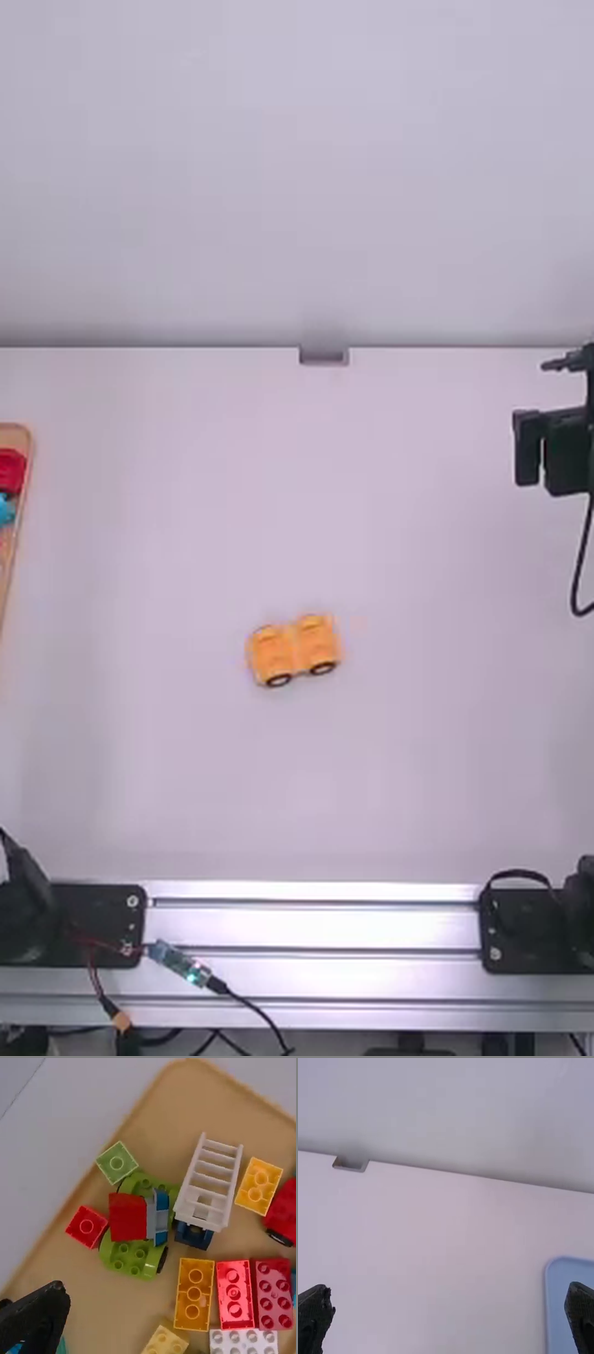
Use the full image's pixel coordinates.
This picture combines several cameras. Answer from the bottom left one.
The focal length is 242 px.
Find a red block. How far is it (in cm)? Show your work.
Pixel: (234, 1295)
Edge pixels: (231, 1260), (238, 1329)
Apparent span = sqrt((238 - 231)^2 + (1329 - 1260)^2) = 69 px
Physical span: about 6.5 cm
Depth = focal length * physical span / apparent span = 242 * 6.5 / 69 = 22.8 cm
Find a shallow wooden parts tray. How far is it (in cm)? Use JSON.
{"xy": [182, 1104], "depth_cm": 25.6}
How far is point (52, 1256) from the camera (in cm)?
25.2
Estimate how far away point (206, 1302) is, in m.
0.222
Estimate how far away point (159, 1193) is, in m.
0.212
